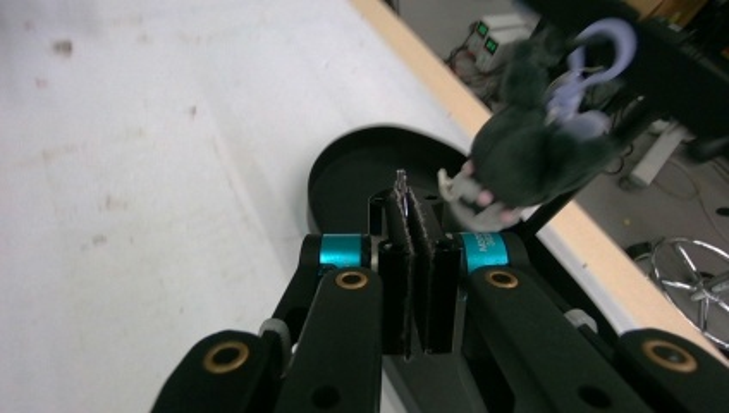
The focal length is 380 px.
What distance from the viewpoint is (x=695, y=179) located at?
1467mm

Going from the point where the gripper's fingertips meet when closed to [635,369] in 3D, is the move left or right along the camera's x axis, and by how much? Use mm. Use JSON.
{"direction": "right", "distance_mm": 30}

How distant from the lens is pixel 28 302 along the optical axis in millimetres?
235

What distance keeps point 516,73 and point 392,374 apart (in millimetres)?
198

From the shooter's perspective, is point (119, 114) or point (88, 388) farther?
point (119, 114)

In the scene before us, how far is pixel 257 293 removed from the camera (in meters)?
0.26

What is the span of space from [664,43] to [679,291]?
1.24 meters

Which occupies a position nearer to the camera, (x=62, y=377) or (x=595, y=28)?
(x=595, y=28)

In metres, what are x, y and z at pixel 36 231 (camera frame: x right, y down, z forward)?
(-0.231, 0.018, 0.262)

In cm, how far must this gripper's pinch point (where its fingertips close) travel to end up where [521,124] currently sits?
14.3

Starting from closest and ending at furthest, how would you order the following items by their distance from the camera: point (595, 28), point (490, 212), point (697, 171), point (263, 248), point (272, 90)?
point (595, 28)
point (490, 212)
point (263, 248)
point (272, 90)
point (697, 171)

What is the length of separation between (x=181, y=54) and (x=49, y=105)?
5.14 inches

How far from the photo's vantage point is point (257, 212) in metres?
0.30

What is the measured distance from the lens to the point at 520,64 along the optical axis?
22.0 cm

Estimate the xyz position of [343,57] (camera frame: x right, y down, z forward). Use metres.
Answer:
(-0.025, -0.174, 0.437)

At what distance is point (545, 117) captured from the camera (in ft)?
0.70

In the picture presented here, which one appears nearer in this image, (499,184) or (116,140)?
(499,184)

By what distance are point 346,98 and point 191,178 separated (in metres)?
0.18

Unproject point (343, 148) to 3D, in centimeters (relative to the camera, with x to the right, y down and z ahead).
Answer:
(-1.9, -5.0, 33.2)

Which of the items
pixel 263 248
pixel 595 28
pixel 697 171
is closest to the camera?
pixel 595 28

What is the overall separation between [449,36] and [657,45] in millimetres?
1839

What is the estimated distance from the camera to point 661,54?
16.1 centimetres

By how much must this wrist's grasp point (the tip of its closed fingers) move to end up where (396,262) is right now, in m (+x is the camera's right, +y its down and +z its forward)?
(-0.002, 0.005, -0.033)

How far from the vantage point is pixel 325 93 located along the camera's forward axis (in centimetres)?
39.5

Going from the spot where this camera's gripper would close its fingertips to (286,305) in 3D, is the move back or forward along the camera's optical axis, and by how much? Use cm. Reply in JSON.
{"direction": "back", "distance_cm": 3.9}

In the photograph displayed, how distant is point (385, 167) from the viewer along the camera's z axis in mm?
346

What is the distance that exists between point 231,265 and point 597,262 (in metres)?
0.32
